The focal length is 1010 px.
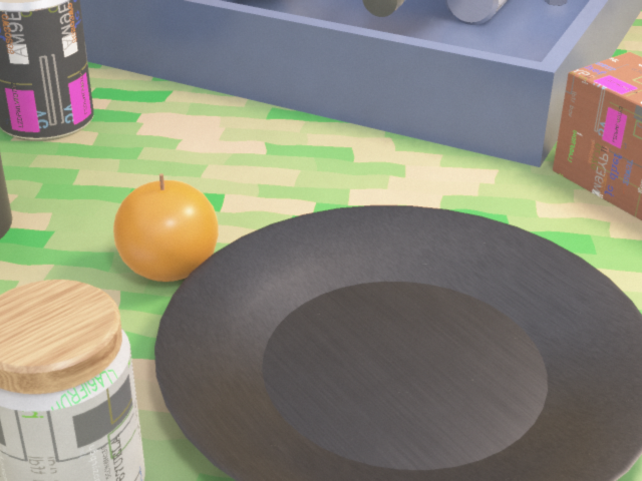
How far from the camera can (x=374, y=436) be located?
0.503 metres

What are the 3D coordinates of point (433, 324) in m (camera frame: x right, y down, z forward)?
(0.065, 0.048, 0.578)

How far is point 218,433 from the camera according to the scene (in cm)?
48.3

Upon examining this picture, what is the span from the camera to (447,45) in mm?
734

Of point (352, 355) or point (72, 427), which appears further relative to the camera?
point (352, 355)

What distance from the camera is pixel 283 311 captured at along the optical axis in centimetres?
58.4

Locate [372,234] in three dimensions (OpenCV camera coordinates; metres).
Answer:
(0.032, -0.003, 0.633)

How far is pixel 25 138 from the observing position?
0.759 m

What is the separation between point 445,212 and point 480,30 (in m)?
0.361

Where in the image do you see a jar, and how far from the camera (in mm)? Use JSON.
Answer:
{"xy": [56, 385], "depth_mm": 402}

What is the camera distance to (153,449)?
49.8 centimetres

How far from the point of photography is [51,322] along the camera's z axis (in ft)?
1.376

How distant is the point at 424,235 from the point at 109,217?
21.2 centimetres

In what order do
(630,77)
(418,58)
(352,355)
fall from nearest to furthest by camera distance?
(352,355)
(630,77)
(418,58)

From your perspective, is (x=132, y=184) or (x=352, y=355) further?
(x=132, y=184)

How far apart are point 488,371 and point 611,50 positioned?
456mm

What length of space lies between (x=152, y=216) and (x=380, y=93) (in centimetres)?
25.5

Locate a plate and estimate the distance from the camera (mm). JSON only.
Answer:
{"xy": [407, 354], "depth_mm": 556}

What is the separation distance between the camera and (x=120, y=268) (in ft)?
2.056
